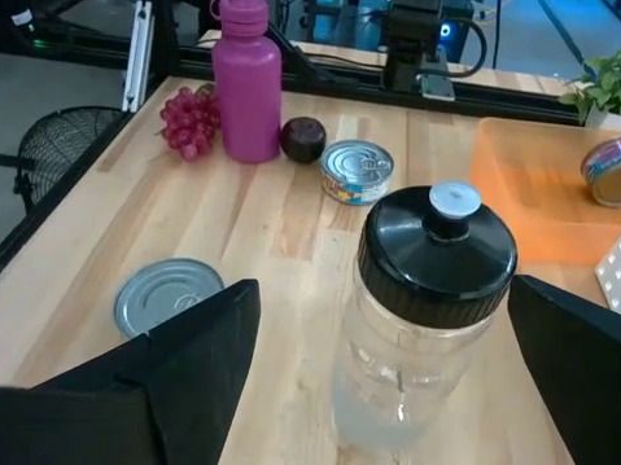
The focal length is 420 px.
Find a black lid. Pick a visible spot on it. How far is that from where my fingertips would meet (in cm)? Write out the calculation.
Where the fingertips would meet: at (395, 299), depth ≈ 10.9 cm
Black lid: at (438, 253), depth ≈ 16.5 cm
Ahead = object depth - fingertip depth = 16.5 - 10.9 = 5.6 cm
Right of the fingertips ≈ 2.2 cm
Down from the fingertips ≈ -0.8 cm
Total distance = sqrt(ahead^2 + right^2 + down^2) = sqrt(5.6^2 + 2.2^2 + (-0.8)^2) = 6.1 cm
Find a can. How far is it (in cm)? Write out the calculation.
Location: (358, 165)
Opposite edges: (322, 172), (392, 172)
Span in the image = 392 - 322 = 70 px
Real span ≈ 8.0 cm
Depth = focal length * real span / span in the image = 420 * 8.0 / 70 = 48.0 cm
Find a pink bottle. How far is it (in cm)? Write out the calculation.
Location: (245, 52)
Opposite edges: (215, 80), (280, 80)
Span in the image = 280 - 215 = 65 px
Real span ≈ 6.9 cm
Depth = focal length * real span / span in the image = 420 * 6.9 / 65 = 44.6 cm
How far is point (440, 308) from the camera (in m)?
0.16
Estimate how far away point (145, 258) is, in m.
0.40
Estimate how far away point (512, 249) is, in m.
0.17
